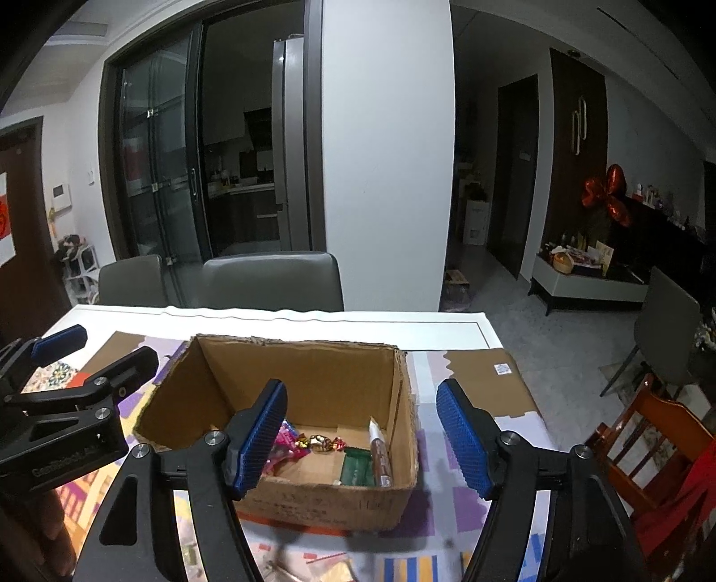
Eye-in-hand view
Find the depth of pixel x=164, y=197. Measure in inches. 50.5 in
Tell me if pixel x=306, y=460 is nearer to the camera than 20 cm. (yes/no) no
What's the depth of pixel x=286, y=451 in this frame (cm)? 29.1 cm
